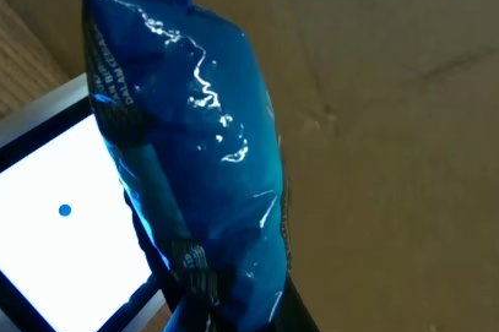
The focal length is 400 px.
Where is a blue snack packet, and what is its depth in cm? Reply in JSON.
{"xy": [180, 103], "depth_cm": 6.5}
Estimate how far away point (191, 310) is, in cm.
7.1
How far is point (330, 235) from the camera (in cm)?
27.9
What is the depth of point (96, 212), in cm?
14.0
